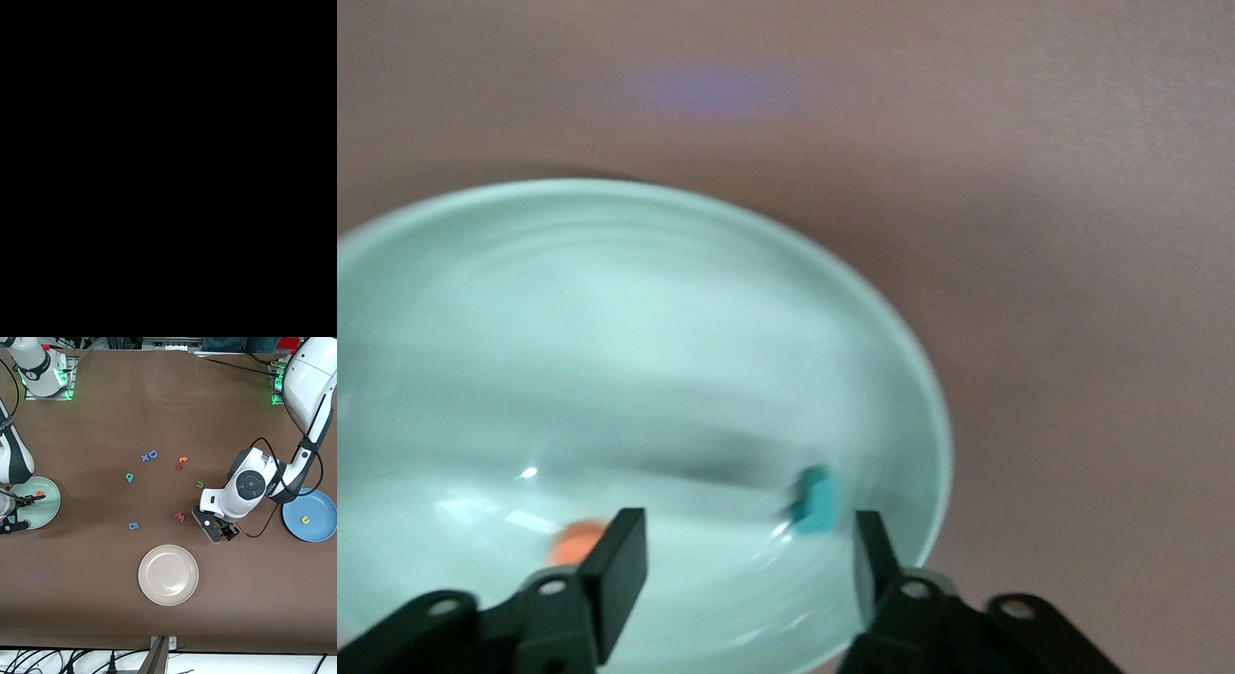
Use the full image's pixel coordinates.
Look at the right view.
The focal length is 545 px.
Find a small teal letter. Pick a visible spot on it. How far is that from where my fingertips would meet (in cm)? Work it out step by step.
Where the fingertips would meet: pixel (754, 537), depth ≈ 16.4 cm
Small teal letter: pixel (817, 501), depth ≈ 19.0 cm
Forward = object depth − fingertip depth = 19.0 − 16.4 = 2.6 cm
Right of the fingertips ≈ 2.1 cm
Down from the fingertips ≈ -0.3 cm
Total distance = √(forward² + right² + down²) = √(2.6² + 2.1² + (-0.3)²) = 3.4 cm
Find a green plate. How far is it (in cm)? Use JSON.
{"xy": [618, 323], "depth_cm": 15.7}
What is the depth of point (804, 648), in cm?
20.3
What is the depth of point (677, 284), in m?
0.152
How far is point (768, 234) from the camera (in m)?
0.132
